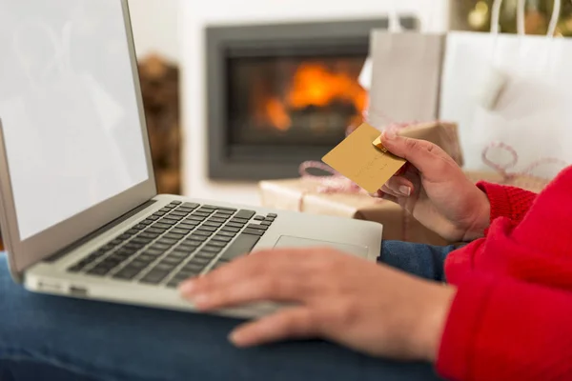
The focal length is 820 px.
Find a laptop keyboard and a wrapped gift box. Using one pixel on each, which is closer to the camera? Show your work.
Laptop keyboard: pixel (176, 245), depth ≈ 78.7 cm
Wrapped gift box: pixel (368, 206), depth ≈ 116.1 cm
Compare the depths: 78.7 < 116.1
Closer to the camera: laptop keyboard
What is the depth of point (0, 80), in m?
0.748
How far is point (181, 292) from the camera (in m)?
0.699
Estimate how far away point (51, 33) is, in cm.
81.4
